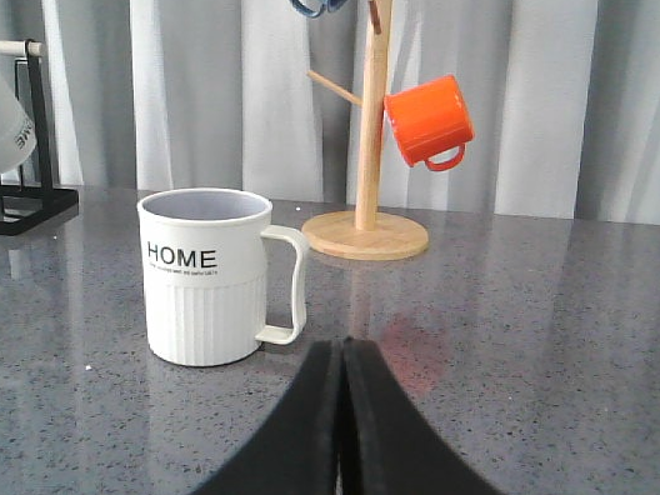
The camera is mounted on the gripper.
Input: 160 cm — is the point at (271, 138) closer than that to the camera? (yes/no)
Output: yes
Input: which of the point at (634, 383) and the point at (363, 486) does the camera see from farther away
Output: the point at (634, 383)
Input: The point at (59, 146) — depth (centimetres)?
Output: 79.9 cm
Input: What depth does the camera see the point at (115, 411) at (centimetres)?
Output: 34.5 cm
